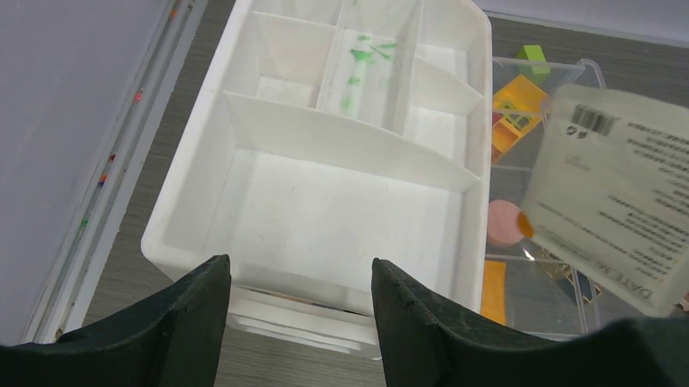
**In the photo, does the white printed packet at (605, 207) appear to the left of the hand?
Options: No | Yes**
No

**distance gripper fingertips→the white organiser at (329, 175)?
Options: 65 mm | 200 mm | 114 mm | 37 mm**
114 mm

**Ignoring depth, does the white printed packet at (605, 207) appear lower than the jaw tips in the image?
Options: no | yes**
no

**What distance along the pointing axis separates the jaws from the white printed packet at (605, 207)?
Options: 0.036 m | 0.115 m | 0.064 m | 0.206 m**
0.064 m

